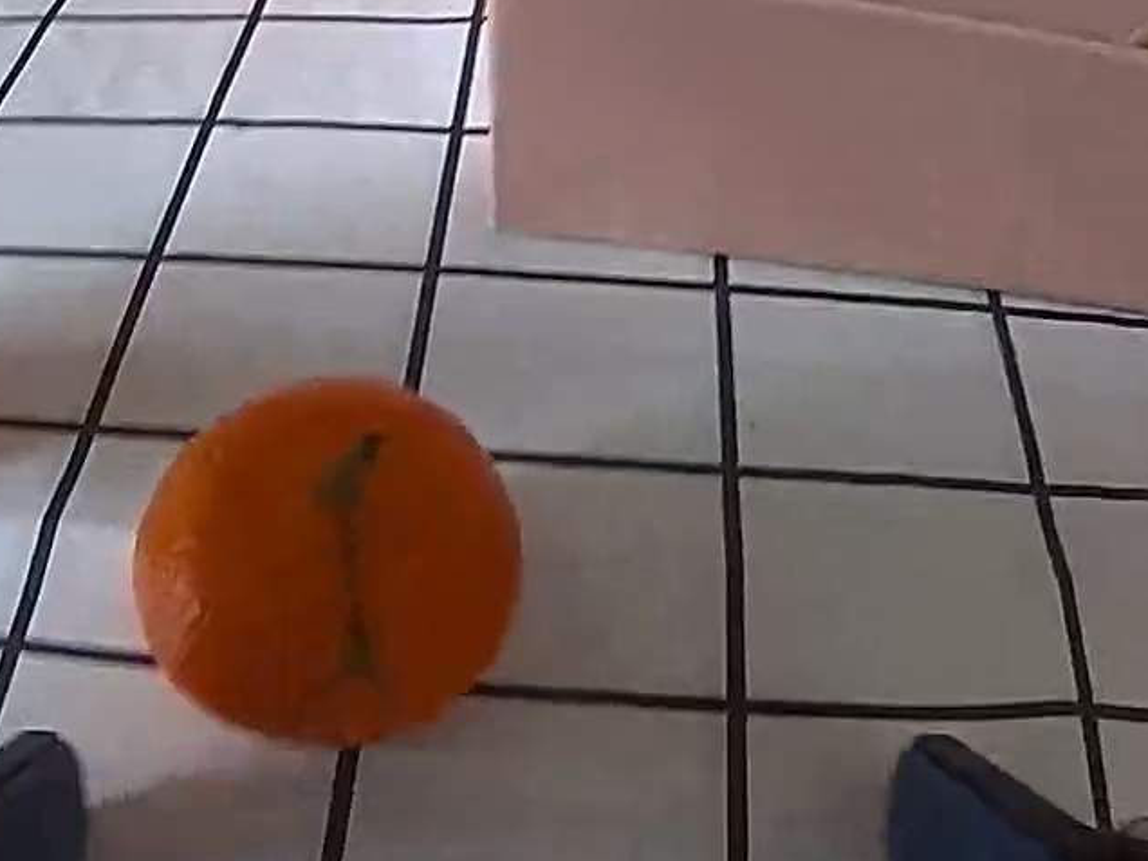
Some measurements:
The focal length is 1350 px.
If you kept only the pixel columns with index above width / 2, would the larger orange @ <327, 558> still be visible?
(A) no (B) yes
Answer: A
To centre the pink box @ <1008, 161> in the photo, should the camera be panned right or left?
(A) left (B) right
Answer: B
